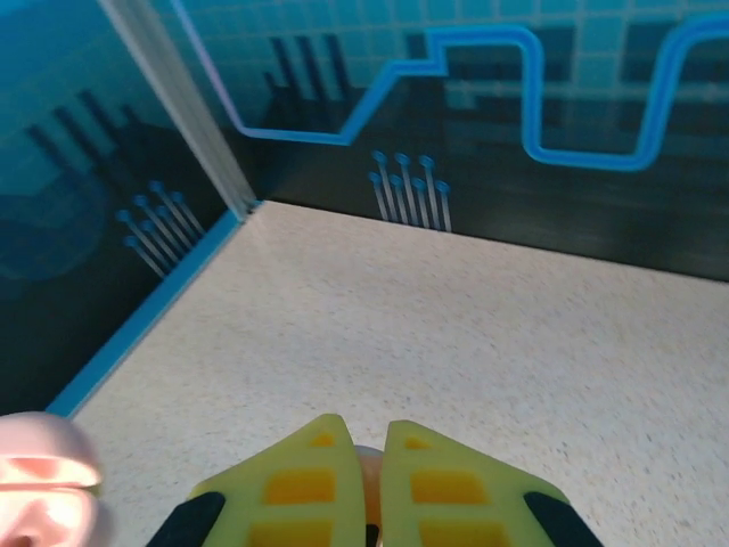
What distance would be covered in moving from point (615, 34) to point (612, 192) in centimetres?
17.3

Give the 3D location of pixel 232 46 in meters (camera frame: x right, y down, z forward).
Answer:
(-0.186, -0.325, 0.619)

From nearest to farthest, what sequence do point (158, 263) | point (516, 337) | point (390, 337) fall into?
1. point (516, 337)
2. point (390, 337)
3. point (158, 263)

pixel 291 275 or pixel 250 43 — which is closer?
pixel 250 43

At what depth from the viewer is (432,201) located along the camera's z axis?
65.2 centimetres

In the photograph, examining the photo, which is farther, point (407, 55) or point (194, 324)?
point (194, 324)

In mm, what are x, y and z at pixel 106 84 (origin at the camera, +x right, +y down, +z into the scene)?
(-378, -281, 642)

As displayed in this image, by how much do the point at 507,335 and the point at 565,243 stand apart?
155 mm

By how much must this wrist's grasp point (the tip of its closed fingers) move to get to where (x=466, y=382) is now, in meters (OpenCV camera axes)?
(0.115, 0.086, 0.424)

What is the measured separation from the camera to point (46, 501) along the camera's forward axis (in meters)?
0.129

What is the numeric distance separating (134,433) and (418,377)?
382 mm

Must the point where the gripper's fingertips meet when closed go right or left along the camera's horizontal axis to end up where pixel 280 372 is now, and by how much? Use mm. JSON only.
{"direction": "left", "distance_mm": 114}

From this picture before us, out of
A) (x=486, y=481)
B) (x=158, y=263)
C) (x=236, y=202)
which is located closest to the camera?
(x=486, y=481)

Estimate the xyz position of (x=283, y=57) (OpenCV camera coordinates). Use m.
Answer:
(-0.111, -0.295, 0.592)

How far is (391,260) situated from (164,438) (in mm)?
391

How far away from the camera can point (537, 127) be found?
490 mm

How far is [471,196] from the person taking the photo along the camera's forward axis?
0.610 meters

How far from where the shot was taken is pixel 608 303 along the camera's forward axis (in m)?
0.536

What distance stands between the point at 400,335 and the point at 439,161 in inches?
9.29

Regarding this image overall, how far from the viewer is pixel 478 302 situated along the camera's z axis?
584mm

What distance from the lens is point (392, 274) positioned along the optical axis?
2.153 feet

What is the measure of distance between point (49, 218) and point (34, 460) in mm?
620

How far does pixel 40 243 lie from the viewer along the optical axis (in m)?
0.615

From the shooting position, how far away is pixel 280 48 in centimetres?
58.1

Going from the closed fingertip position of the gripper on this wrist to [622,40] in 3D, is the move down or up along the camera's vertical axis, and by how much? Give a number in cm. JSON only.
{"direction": "up", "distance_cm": 24.5}

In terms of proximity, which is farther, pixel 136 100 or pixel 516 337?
pixel 136 100

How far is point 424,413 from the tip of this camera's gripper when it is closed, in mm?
433
